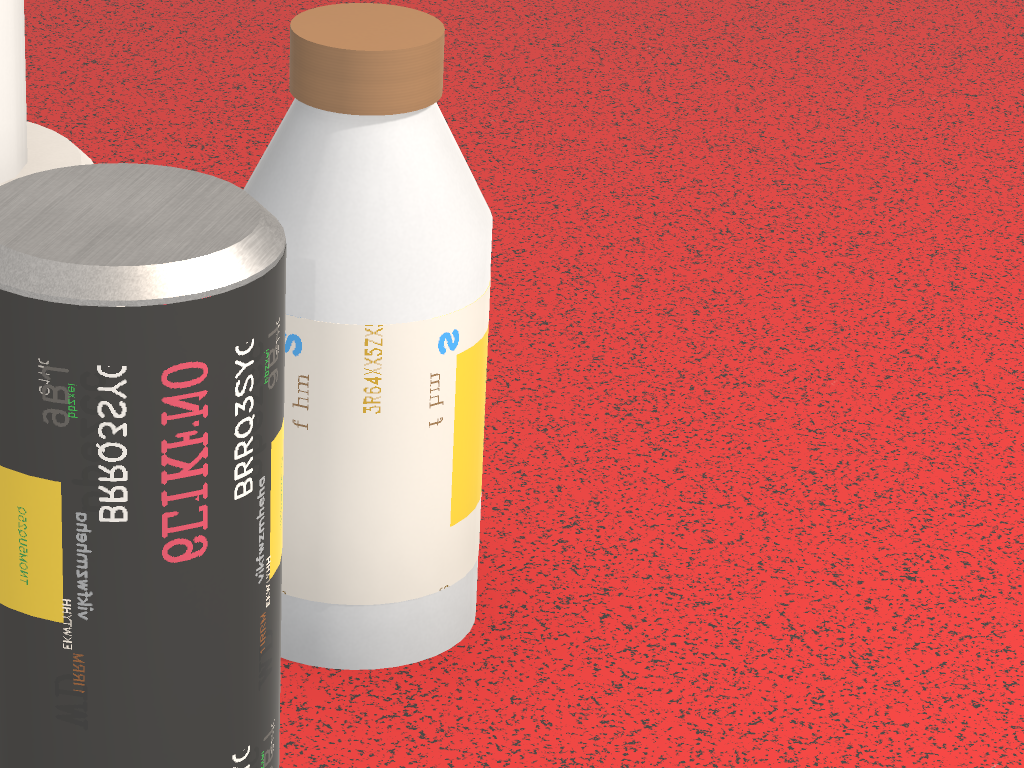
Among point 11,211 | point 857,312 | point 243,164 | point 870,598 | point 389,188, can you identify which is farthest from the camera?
point 243,164

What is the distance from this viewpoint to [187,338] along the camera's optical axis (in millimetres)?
483

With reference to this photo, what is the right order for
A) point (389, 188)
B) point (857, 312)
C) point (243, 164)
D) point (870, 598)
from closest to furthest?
point (389, 188) < point (870, 598) < point (857, 312) < point (243, 164)

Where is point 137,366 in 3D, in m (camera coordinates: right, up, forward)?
(-0.057, 0.003, 0.482)

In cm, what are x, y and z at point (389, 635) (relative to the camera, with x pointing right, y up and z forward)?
(-2.5, -5.1, 63.7)

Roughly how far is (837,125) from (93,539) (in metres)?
0.501

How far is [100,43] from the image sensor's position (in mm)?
996

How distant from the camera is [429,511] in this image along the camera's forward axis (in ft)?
2.066

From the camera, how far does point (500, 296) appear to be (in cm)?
82.1

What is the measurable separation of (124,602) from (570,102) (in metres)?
0.487

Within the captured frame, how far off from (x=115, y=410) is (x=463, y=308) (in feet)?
0.471

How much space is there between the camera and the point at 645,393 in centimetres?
76.9

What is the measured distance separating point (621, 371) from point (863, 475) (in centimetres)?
7.7

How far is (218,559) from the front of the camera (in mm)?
502

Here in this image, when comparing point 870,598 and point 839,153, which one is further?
point 839,153

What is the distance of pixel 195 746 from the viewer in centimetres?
51.4

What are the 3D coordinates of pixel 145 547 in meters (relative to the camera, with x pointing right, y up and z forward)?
(-0.058, -0.026, 0.495)

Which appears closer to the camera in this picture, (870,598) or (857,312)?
(870,598)

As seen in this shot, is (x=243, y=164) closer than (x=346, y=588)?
No

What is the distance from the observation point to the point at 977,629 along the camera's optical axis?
2.185 feet

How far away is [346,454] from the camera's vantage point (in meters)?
0.619

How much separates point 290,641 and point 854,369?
206 mm

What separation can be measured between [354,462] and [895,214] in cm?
30.9
